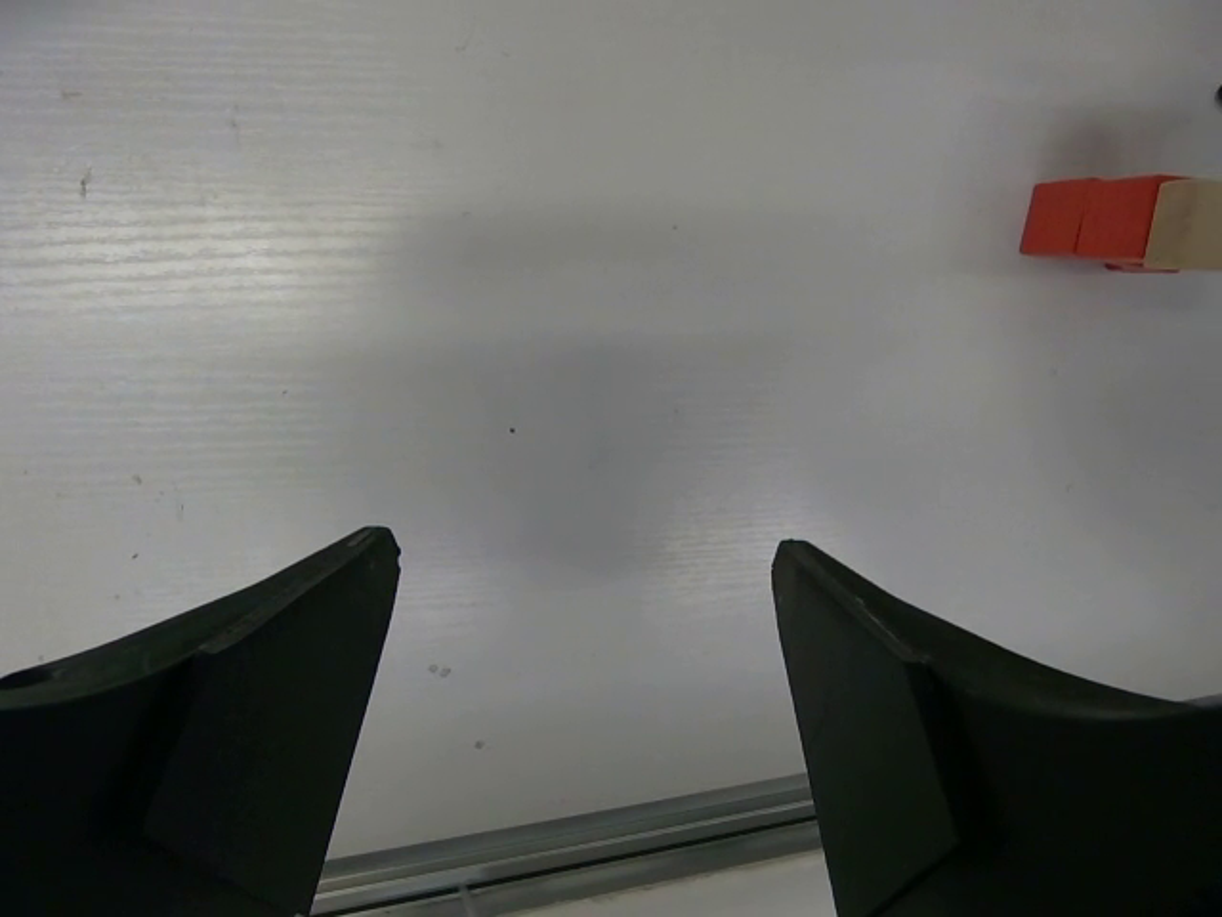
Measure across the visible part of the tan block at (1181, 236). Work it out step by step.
Real size: about 3.0 cm
Edges: (1181, 180), (1181, 268)
Size in pixels = 268 - 180 = 88 px
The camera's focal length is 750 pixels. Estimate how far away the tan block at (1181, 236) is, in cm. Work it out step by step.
Depth = focal length * real size / size in pixels = 750 * 3.0 / 88 = 25.6 cm
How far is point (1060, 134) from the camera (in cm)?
31.7
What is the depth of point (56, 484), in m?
0.25
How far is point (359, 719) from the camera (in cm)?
13.1
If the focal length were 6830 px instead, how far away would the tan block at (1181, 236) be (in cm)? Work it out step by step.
Depth = focal length * real size / size in pixels = 6830 * 3.0 / 88 = 232.8 cm
